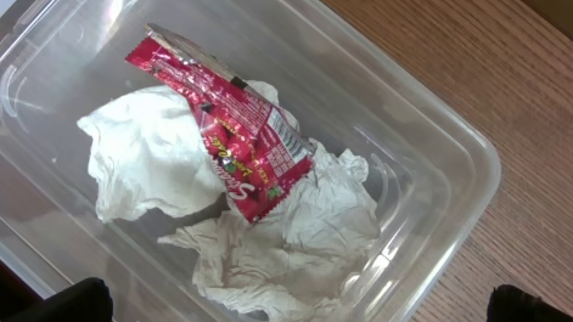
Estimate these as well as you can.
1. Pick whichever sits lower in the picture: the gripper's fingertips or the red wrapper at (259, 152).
In the picture, the gripper's fingertips appear lower than the red wrapper at (259, 152).
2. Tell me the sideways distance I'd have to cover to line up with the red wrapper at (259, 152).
Probably 1 in to the left.
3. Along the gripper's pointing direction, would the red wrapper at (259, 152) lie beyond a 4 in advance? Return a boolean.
true
